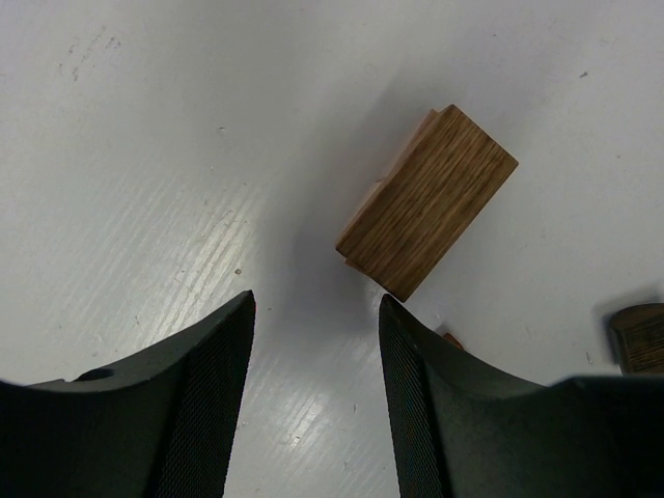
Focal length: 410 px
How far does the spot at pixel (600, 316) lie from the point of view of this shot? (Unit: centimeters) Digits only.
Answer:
20.0
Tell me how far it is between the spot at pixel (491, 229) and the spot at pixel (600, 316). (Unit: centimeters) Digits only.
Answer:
7.2
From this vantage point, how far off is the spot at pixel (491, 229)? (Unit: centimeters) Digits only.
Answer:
19.2
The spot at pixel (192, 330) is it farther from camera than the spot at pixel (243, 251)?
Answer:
no
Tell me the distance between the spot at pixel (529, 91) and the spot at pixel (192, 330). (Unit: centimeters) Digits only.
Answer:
17.7
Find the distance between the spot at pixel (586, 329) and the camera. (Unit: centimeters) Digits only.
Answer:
20.0
